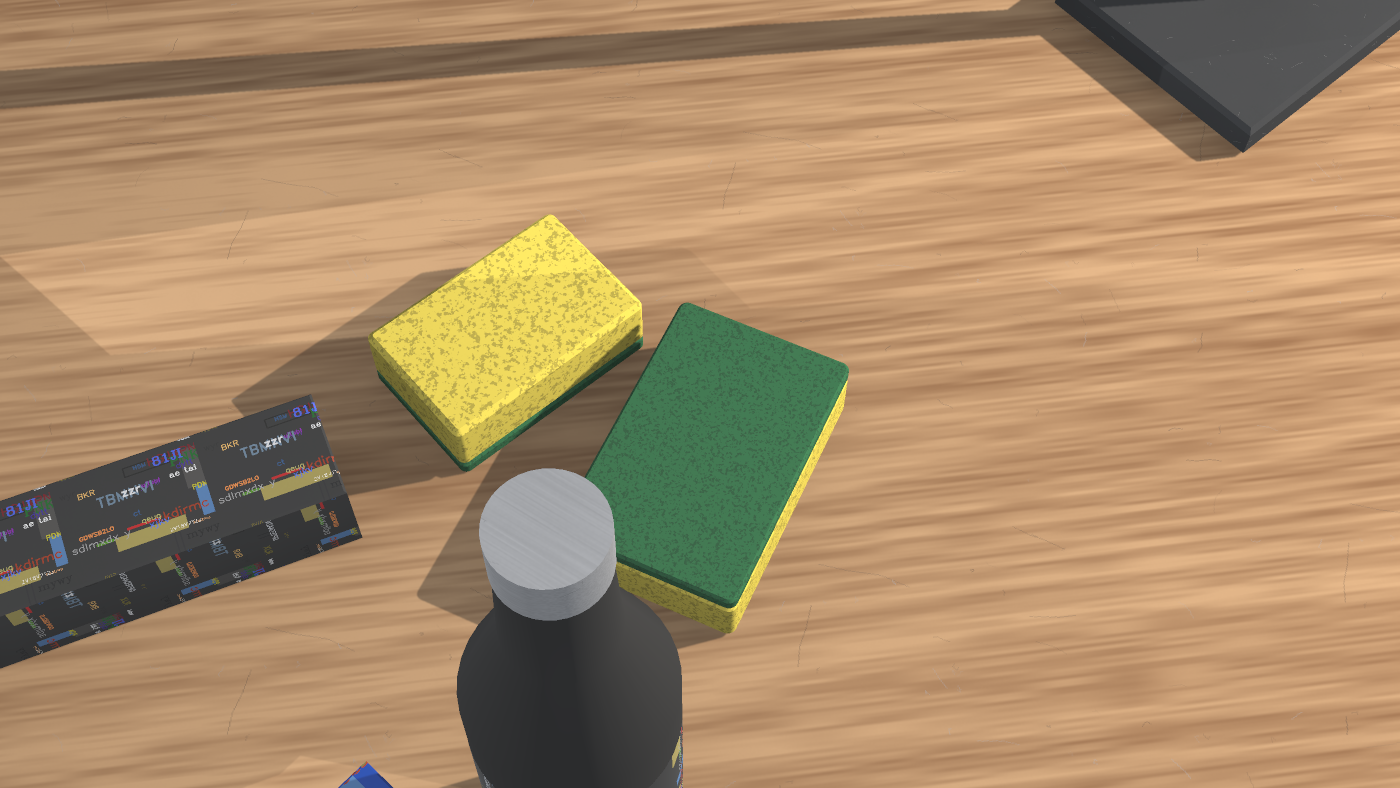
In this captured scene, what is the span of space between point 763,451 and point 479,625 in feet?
0.60

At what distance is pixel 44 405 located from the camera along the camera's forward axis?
0.69 meters

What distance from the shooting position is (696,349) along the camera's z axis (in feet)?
2.20

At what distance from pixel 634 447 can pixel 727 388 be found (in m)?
0.04

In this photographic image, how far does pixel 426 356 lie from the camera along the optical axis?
66.8 cm

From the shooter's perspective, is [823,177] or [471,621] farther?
[823,177]

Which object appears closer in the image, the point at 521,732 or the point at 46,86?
the point at 521,732

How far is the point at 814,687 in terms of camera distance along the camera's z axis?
63.7 centimetres

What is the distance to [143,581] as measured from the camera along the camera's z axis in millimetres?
628

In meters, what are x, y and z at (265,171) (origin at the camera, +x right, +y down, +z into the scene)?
(-0.176, -0.090, 0.746)

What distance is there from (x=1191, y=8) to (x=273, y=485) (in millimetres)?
425

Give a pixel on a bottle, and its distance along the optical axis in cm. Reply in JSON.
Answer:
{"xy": [566, 651], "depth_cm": 43.4}

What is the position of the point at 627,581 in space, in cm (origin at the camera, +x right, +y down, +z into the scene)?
(-2.5, 6.5, 64.5)

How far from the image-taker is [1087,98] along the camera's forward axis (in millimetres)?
768

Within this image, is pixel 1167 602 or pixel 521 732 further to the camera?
pixel 1167 602

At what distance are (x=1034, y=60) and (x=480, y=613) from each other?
334 millimetres

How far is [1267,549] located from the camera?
66.4 cm

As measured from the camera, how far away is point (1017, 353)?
2.313 feet
